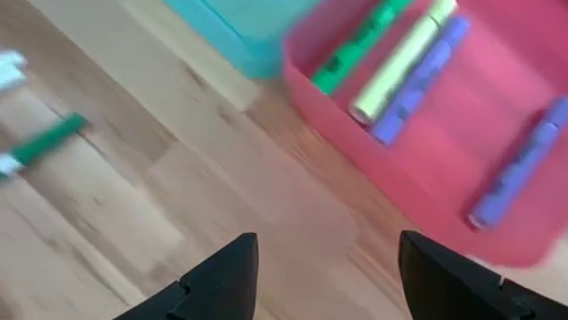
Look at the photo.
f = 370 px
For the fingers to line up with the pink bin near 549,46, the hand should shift 192 mm to the right.
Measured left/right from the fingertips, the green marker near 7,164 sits 194 mm to the left.
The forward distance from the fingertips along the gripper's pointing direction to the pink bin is 220 mm.
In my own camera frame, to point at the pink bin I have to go up.
